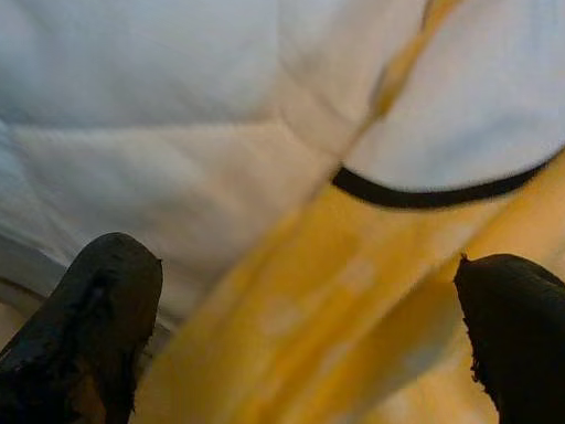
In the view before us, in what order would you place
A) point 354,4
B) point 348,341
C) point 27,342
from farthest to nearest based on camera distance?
point 354,4 → point 348,341 → point 27,342

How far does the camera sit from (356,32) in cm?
14.9

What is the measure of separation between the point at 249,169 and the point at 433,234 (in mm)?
61

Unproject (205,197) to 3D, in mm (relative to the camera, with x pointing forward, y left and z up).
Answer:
(148, 26, 5)

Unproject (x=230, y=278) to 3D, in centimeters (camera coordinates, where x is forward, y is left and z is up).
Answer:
(15.1, 1.8, -2.3)

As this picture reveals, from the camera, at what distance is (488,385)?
0.092 meters

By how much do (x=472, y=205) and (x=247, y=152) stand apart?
0.069 meters

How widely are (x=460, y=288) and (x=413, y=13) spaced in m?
0.103

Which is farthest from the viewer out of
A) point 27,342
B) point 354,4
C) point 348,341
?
point 354,4

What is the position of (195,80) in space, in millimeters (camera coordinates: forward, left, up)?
(134, 26, 39)

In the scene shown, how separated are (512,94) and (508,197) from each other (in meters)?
0.028

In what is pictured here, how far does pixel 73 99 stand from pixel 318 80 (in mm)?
75

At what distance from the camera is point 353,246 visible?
0.120 m

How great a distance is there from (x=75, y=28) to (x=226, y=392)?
11.0cm

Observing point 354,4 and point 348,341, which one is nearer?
point 348,341

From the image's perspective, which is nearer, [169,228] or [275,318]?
[275,318]

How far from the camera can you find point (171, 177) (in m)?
0.145

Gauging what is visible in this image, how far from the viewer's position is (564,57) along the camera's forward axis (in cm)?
12.8

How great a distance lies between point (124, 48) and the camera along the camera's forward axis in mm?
127

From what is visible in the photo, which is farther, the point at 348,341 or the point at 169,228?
the point at 169,228

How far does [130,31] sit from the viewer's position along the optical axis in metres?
0.126

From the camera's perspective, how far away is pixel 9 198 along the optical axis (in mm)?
155

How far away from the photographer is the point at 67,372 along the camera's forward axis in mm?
58
